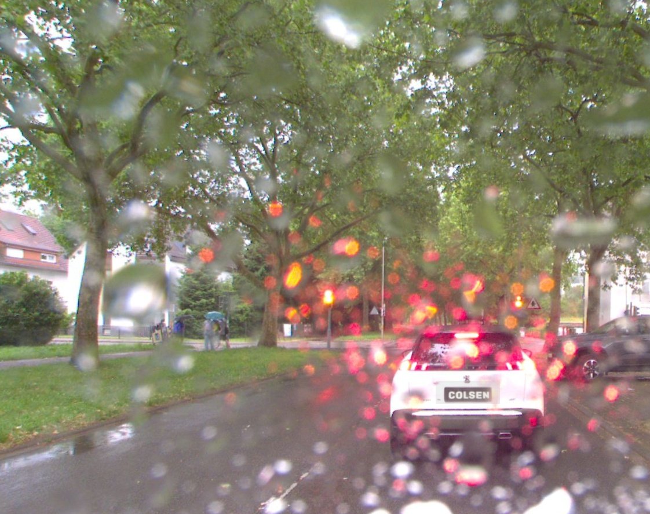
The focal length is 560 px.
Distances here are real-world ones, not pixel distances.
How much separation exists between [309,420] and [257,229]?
2325cm

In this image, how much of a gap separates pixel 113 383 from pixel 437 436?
9686 mm

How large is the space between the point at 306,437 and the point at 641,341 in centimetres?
1019

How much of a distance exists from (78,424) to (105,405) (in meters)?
1.12

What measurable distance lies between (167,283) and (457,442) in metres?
51.7

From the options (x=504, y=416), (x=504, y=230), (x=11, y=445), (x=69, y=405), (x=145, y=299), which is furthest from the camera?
(x=145, y=299)

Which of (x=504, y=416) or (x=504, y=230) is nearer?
(x=504, y=416)

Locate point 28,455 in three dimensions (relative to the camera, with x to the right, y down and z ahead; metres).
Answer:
(-3.45, 2.44, 7.82)

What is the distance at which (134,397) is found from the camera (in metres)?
11.4

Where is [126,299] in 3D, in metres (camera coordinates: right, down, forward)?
(-16.52, 4.00, 56.24)

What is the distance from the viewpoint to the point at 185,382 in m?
14.1

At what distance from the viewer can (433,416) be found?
5.79 meters

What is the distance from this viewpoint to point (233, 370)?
16.7 metres

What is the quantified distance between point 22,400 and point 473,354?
8278 millimetres

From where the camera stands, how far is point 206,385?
43.9ft

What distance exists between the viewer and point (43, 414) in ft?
31.8

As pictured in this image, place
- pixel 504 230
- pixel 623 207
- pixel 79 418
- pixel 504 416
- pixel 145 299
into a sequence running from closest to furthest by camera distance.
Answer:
pixel 504 416
pixel 79 418
pixel 623 207
pixel 504 230
pixel 145 299

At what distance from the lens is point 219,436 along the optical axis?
8085 mm

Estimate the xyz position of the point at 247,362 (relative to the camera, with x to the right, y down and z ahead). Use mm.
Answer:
(-2405, 3661, 20650)

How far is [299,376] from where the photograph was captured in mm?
17161

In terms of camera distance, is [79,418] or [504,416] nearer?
[504,416]

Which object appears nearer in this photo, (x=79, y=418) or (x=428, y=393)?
(x=428, y=393)

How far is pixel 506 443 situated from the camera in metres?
5.55
